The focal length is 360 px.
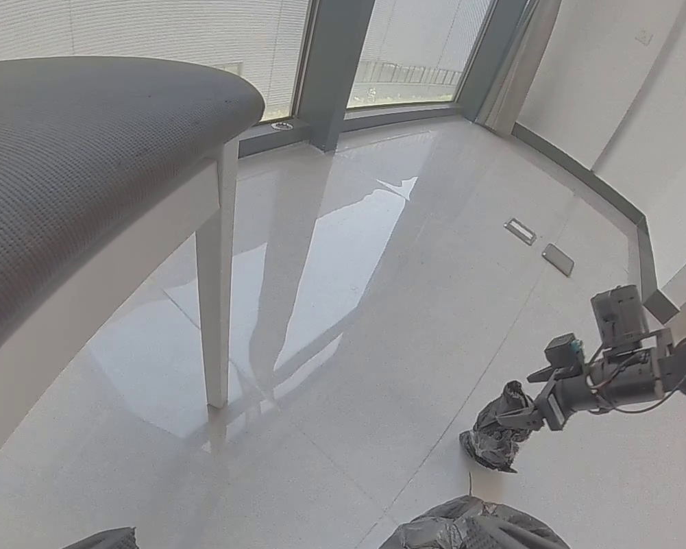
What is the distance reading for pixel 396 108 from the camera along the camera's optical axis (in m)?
1.684

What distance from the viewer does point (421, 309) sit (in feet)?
2.571

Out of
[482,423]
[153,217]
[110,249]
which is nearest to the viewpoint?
[110,249]

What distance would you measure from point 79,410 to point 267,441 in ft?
0.968

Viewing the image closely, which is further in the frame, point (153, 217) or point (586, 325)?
point (586, 325)

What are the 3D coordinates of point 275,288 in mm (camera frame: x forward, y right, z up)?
(704, -133, -27)

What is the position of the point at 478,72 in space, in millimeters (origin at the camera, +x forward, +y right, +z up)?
(2121, 862, 1286)

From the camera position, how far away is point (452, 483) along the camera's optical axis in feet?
1.662

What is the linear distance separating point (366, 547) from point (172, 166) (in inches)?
19.84

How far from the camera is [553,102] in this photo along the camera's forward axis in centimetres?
215.8

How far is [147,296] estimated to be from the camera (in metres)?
0.606

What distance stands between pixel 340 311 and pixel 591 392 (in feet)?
1.526

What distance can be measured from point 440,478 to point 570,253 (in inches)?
44.82

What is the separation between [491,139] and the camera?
209.4 cm

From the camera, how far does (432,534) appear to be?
0.235 m

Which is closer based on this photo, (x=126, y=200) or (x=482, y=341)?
(x=126, y=200)

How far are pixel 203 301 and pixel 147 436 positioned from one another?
259mm

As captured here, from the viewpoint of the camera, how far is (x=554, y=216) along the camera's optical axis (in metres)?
1.514

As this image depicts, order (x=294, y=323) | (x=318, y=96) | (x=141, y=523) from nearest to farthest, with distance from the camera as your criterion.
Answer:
(x=141, y=523) → (x=294, y=323) → (x=318, y=96)

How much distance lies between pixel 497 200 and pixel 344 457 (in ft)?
4.033

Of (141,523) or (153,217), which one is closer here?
(153,217)

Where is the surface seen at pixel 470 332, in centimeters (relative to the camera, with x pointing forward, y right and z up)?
(77.9, 28.8, -12.2)

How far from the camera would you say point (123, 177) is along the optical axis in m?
0.124
